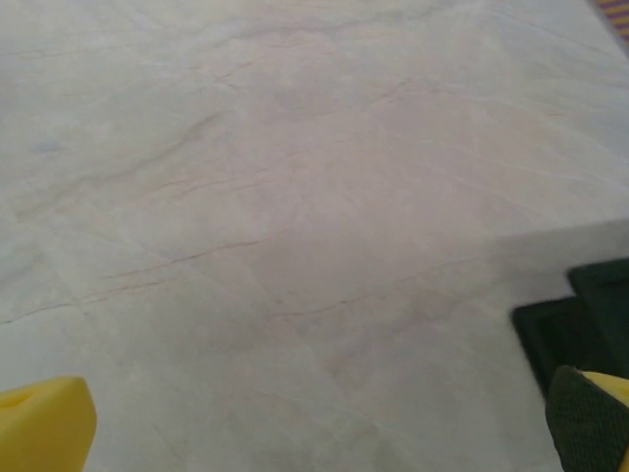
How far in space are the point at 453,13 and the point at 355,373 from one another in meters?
0.219

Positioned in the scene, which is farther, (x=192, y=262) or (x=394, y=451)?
(x=192, y=262)

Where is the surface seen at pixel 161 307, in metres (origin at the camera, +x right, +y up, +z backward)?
(-0.056, -0.026, -0.170)

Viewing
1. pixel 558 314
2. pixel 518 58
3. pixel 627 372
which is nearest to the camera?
pixel 627 372

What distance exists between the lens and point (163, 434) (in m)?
0.150

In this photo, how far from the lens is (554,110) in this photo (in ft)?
0.782

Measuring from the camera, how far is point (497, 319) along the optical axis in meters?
0.180

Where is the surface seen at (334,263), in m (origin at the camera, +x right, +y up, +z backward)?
(0.008, -0.011, -0.185)

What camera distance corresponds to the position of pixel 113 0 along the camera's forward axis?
247mm

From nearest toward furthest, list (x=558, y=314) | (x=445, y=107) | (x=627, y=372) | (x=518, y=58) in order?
(x=627, y=372), (x=558, y=314), (x=445, y=107), (x=518, y=58)

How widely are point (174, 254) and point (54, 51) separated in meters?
0.130

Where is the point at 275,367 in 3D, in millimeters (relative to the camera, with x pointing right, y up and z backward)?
(-14, -46, -164)

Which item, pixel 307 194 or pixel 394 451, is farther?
pixel 307 194

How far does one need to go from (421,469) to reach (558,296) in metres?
0.089

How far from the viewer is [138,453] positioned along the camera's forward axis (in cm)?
14.7

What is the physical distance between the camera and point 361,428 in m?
0.157

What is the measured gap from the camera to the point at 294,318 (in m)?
0.173

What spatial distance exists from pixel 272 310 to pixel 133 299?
0.167 ft

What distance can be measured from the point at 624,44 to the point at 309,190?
22.4cm

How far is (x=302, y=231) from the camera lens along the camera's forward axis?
190 millimetres

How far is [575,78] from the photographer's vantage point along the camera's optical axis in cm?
25.2

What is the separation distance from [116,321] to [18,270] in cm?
4.3

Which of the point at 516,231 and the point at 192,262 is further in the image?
the point at 516,231
